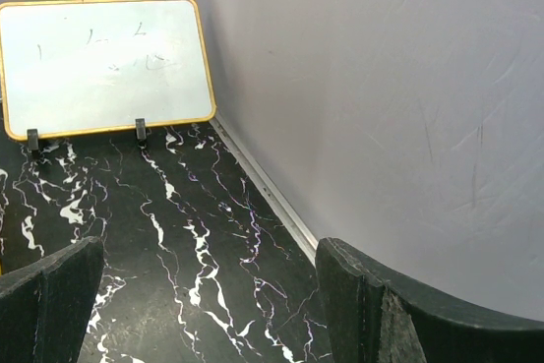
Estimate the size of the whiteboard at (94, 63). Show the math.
True size ≈ 29.8 cm
Endpoints: (0, 73), (205, 52)
Apparent size = √((205 - 0)² + (73 - 52)²) = 206 px
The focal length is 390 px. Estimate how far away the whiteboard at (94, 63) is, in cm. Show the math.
Depth = focal length × true size / apparent size = 390 × 29.8 / 206 = 56.4 cm
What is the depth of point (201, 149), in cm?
57.8
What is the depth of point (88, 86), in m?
0.560
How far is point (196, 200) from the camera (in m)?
0.507
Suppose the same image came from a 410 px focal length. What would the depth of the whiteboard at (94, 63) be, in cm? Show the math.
Depth = focal length × true size / apparent size = 410 × 29.8 / 206 = 59.3 cm
